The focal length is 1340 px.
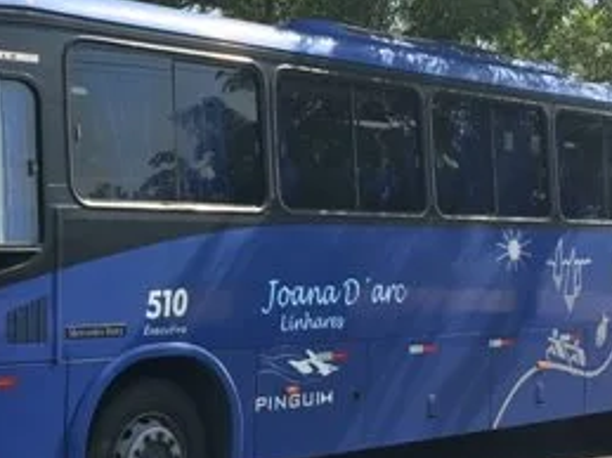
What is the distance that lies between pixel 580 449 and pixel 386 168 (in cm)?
446

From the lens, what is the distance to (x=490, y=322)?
1084 cm

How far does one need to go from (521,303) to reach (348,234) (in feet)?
7.34

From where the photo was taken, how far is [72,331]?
24.9 ft

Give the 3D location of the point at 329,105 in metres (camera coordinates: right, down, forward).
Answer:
(0.16, -0.88, 9.56)

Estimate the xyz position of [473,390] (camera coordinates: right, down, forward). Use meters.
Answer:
(1.31, 1.27, 10.70)

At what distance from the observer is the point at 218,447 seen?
28.2ft

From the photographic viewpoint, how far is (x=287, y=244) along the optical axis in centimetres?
905

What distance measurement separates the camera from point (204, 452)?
334 inches

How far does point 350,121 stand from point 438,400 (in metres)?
2.28

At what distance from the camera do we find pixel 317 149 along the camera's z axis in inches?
372

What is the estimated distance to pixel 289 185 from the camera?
915 centimetres

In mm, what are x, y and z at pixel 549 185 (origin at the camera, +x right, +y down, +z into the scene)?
(2050, -371, 11601)

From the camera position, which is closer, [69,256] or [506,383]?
[69,256]

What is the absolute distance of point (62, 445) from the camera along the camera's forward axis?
750 centimetres

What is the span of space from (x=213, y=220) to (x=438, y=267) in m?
2.39

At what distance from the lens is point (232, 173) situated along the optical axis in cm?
877

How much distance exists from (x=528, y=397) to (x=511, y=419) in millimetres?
302

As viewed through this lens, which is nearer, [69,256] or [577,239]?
[69,256]

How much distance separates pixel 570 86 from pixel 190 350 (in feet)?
16.9
